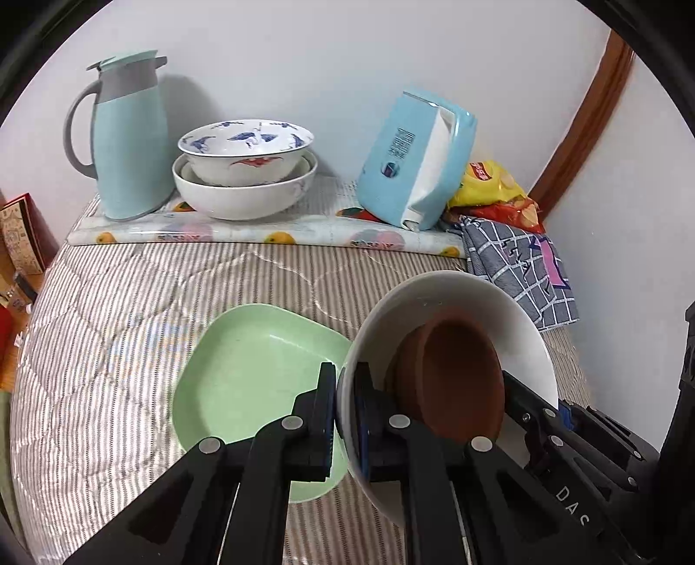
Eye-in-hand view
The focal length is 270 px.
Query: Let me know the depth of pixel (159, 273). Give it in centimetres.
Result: Approximately 25.5 centimetres
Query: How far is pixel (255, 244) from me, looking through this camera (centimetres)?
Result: Approximately 31.1 centimetres
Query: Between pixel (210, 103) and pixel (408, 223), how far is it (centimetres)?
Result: Approximately 36.8 centimetres
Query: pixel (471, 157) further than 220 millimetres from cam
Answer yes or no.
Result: Yes
